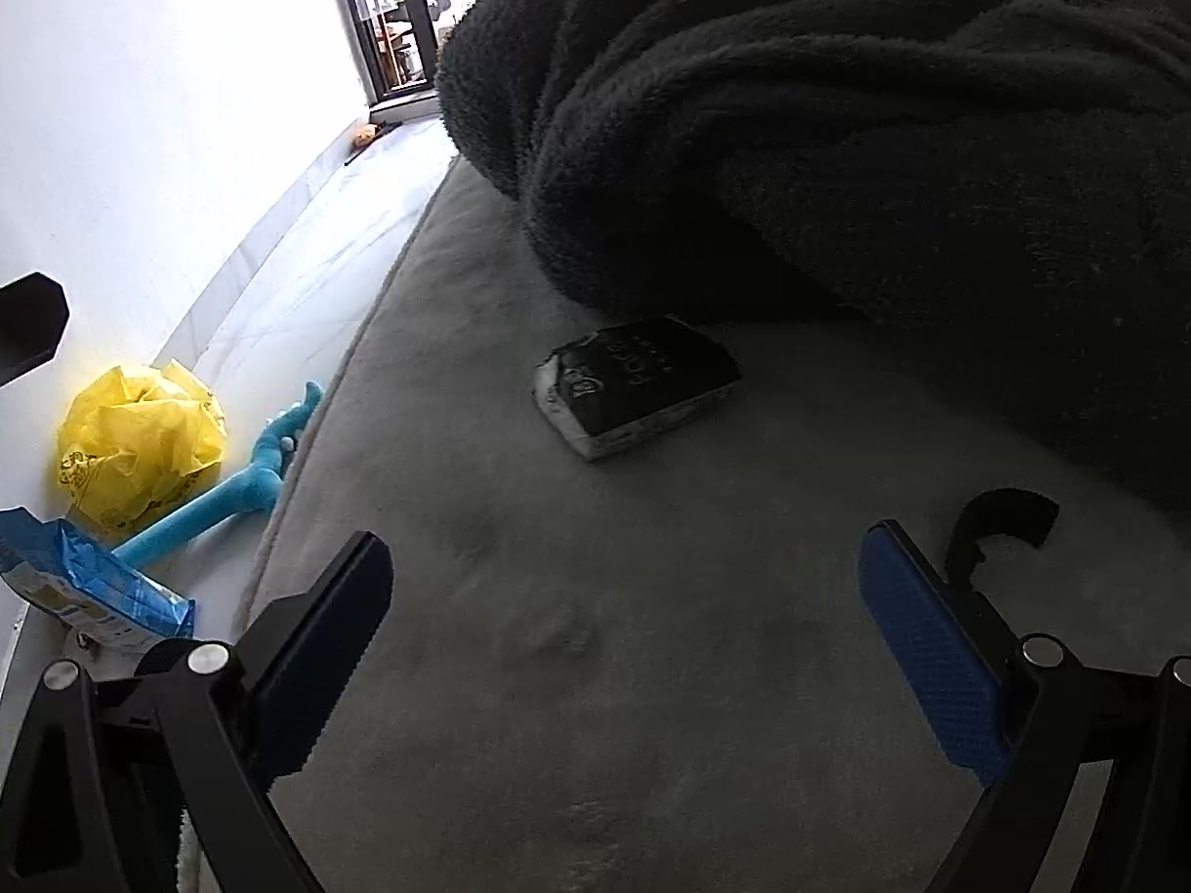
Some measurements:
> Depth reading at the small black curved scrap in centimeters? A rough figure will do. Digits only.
18
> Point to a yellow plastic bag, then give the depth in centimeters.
[137, 444], 73 centimeters
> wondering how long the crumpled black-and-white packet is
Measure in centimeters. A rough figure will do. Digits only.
8
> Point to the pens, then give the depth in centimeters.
Not visible
